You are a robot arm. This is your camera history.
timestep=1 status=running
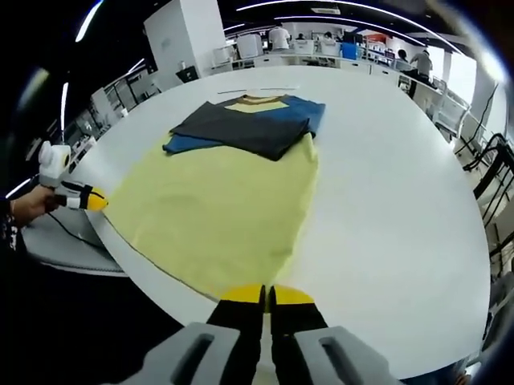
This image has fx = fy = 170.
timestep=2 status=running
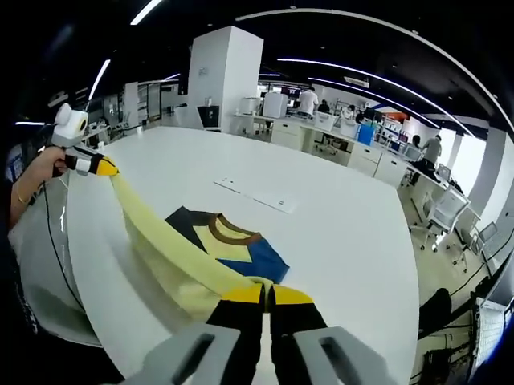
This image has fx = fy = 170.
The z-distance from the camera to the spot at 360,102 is 183.0 inches.
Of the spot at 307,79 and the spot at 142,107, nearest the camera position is the spot at 142,107.
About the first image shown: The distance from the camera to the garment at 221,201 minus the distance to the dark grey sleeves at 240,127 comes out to -3.7 inches.
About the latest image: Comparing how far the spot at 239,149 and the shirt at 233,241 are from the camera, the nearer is the shirt at 233,241.
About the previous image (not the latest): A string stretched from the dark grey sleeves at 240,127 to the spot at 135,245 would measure 10.1 inches.
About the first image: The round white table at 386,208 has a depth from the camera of 5.9 inches.
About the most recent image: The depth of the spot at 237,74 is 89.6 inches.
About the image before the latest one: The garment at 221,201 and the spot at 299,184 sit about 3.5 inches from each other.
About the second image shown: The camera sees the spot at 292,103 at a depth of 174.0 inches.
